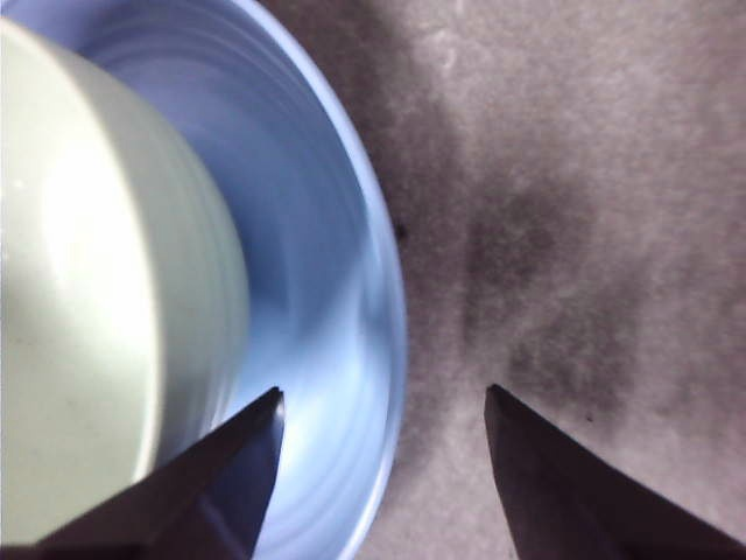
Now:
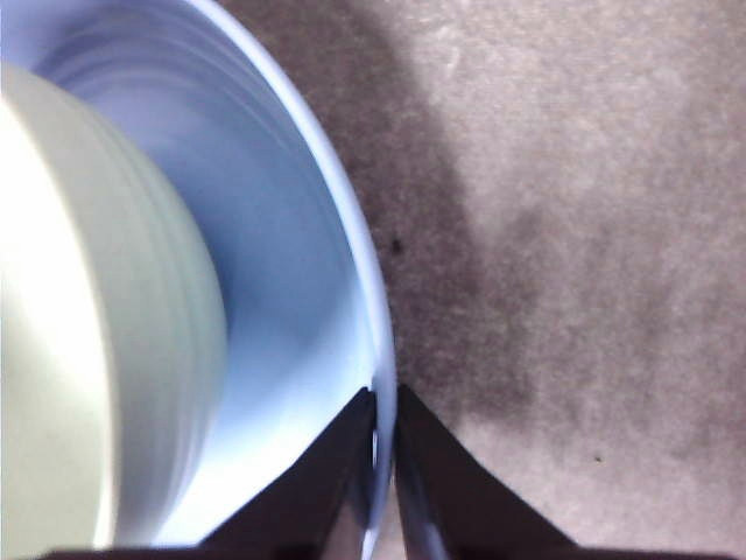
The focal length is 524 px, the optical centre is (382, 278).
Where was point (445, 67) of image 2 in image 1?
[443, 67]
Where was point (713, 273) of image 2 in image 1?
[687, 244]
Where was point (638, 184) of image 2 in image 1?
[618, 167]
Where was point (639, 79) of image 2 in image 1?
[615, 74]
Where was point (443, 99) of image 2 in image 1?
[441, 96]
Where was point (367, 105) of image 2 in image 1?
[372, 103]
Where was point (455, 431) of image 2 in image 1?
[458, 401]
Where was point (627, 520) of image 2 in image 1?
hidden
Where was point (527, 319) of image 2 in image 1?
[522, 293]
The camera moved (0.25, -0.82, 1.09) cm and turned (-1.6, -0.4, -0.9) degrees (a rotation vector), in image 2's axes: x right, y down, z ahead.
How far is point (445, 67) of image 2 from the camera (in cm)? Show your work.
Same point in image 1: (443, 67)
Lens distortion: small
With the camera's turn undone = (443, 67) rotated by (1.6, 0.4, 0.9) degrees = (451, 51)
Parallax in y = 51 - 67 = -16 px
Pixels from centre = 51 - 278 = -227 px
Depth = (focal length * move down - pixels from centre * move ahead) / parallax = (524 * (-0.82) - (-227) * 1.09) / (-16) = (-429.68 - (-247.43)) / (-16) = -182.25 / (-16) = 11.4 cm
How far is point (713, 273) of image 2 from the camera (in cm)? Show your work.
Same point in image 1: (687, 244)
Lens distortion: small
With the camera's turn undone = (687, 244) rotated by (1.6, 0.4, 0.9) degrees = (693, 234)
Parallax in y = 234 - 273 = -39 px
Pixels from centre = 234 - 278 = -44 px
Depth = (focal length * move down - pixels from centre * move ahead) / parallax = (524 * (-0.82) - (-44) * 1.09) / (-39) = (-429.68 - (-47.96)) / (-39) = -381.72 / (-39) = 9.8 cm
